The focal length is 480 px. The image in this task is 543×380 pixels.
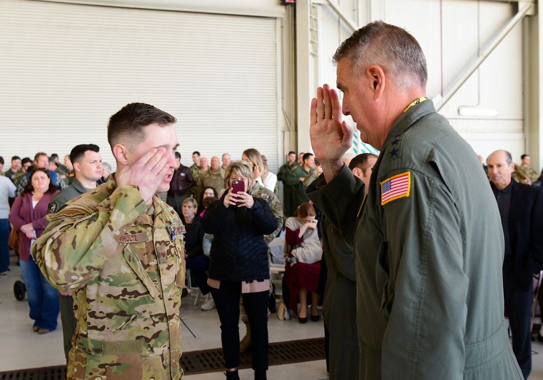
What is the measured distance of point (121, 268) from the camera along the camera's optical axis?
1.83 m

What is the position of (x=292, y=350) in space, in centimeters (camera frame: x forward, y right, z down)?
(455, 20, 152)

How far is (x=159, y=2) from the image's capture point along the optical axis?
11.6 meters

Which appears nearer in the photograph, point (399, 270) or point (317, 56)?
point (399, 270)

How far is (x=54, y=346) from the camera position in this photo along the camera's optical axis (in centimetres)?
476

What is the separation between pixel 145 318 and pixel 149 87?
35.2 feet

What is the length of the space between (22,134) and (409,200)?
11852 mm

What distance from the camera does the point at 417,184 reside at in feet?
3.86

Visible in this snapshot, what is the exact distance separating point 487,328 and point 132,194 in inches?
47.3

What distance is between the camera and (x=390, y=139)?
1.36 meters

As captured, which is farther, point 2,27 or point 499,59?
point 499,59

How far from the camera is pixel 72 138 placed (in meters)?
11.5

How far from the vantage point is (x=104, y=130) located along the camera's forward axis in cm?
1155

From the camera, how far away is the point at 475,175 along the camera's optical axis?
1.28m

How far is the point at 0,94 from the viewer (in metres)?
11.0

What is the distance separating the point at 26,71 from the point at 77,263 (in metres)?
11.2

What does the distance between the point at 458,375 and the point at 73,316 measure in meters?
3.07

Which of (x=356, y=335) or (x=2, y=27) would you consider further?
(x=2, y=27)

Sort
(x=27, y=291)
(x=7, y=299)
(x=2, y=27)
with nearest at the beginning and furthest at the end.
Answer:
1. (x=27, y=291)
2. (x=7, y=299)
3. (x=2, y=27)

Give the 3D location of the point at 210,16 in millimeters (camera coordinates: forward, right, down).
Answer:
(12117, -1531, -4400)

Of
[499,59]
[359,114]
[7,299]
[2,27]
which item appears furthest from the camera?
[499,59]

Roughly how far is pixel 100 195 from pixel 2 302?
5501 mm

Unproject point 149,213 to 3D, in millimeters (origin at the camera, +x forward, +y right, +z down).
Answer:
(2043, -520, 98)
